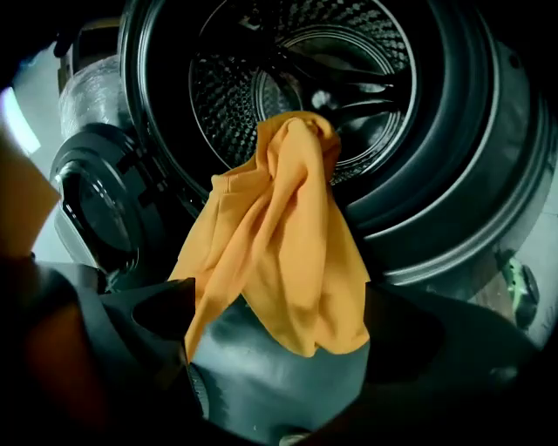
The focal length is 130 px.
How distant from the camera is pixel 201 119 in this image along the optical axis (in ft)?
0.686

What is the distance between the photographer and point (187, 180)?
20.6 centimetres

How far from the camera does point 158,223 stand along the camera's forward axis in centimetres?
22.0

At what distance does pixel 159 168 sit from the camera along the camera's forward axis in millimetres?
189

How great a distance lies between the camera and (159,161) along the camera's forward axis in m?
0.184

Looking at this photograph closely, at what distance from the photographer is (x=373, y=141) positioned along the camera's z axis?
0.348 m

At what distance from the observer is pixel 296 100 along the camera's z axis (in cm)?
34.7
